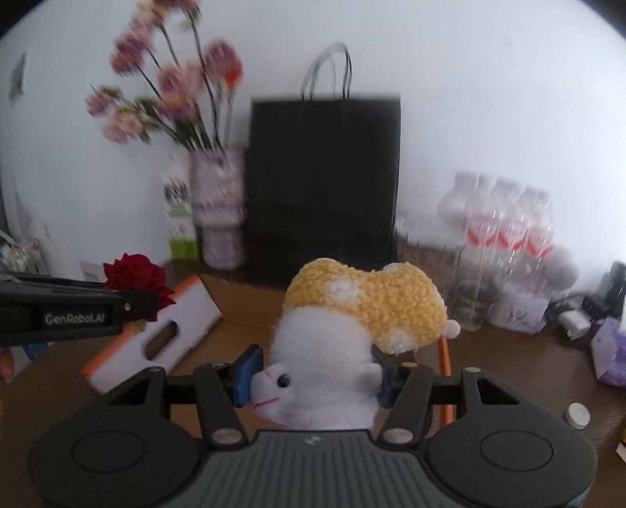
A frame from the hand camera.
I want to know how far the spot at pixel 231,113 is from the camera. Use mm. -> Its depth is about 521 millimeters.
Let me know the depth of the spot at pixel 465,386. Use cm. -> About 7.4 centimeters from the camera.
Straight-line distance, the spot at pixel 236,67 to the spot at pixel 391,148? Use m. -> Just about 0.244 meters.
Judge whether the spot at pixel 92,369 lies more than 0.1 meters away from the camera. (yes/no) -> Yes.
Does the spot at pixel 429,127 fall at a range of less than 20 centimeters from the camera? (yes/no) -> No.
